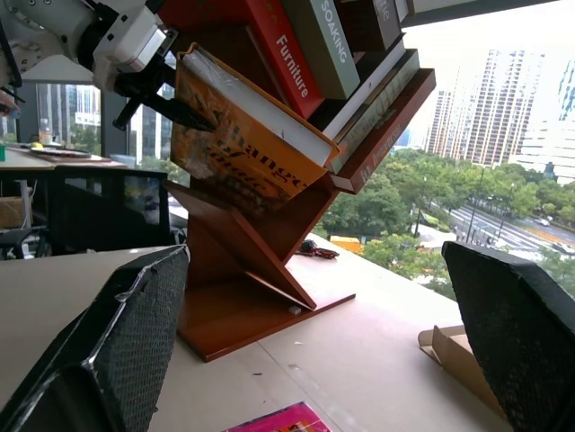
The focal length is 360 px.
How far back from the lens is the surface at [303, 347], in centimetres?
Answer: It's 44.9 centimeters away.
Let me know the depth of the thick yellow-orange book at [243, 135]. In centimetres, please.
Answer: The depth is 36.1 centimeters.
From where the camera is, is the surface at [388, 416] the more distant one compared to the surface at [508, 410]?
Answer: yes
Need to know the nearer one: the surface at [36, 28] or the surface at [202, 234].
Answer: The nearer one is the surface at [36, 28].
Is the surface at [319, 31] more distant from the camera than 90 centimeters?
Answer: no
